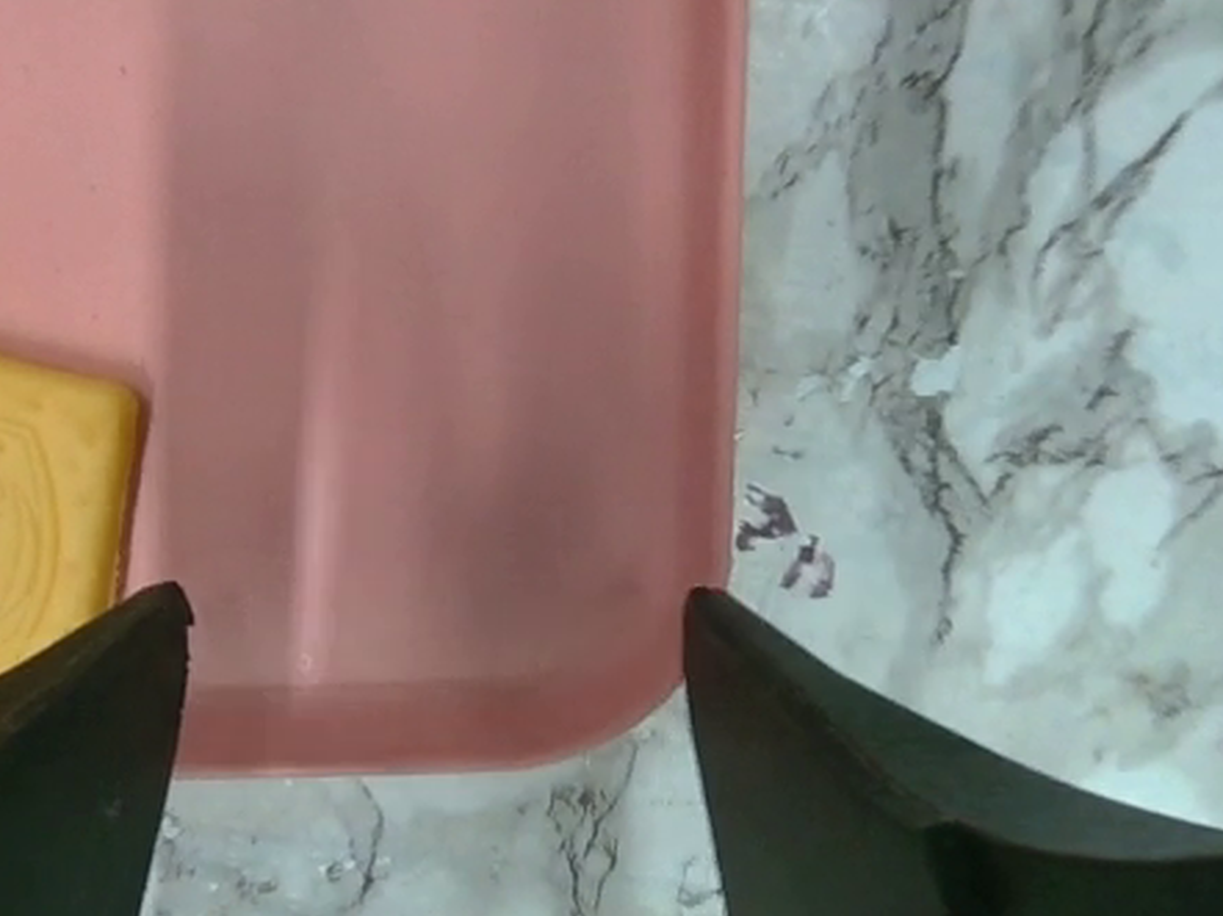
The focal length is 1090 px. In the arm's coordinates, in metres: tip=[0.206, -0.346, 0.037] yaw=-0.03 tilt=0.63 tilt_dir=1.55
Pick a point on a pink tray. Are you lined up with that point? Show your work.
Pink tray: pixel (322, 114)
Going straight down, the gripper lands at: (439, 564)
Gap right in the picture ≈ -0.015 m
Gap up in the picture ≈ 0.067 m
Picture right, in the arm's axes = (cos(yaw), sin(yaw)) = (cos(-0.03), sin(-0.03)) = (1.000, -0.030)
Picture up, in the arm's axes = (-sin(yaw), cos(yaw)) = (0.030, 1.000)
Move = gap right × picture right + gap up × picture up = -0.015 × (1.000, -0.030) + 0.067 × (0.030, 1.000) = (-0.013, 0.067) m
Target = tip + move = (0.206, -0.346) + (-0.013, 0.067) = (0.193, -0.279) m
Distance to move = √((-0.013)² + 0.067²) = 0.068 m
Lined up (within 0.02 m)? 0.068 ≥ 0.02, so no
